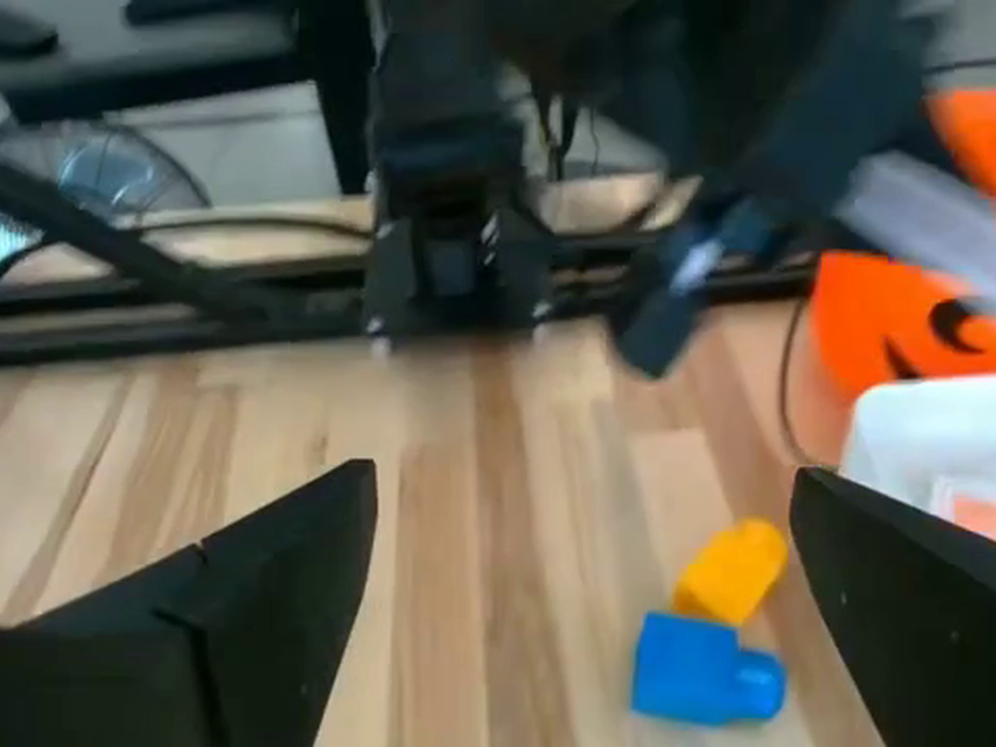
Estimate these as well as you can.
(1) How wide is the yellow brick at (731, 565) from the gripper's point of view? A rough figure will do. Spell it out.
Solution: Three centimetres
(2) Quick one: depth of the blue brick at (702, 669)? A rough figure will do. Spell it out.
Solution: Twenty-seven centimetres
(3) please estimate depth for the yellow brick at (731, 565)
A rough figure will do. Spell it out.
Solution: Thirty centimetres
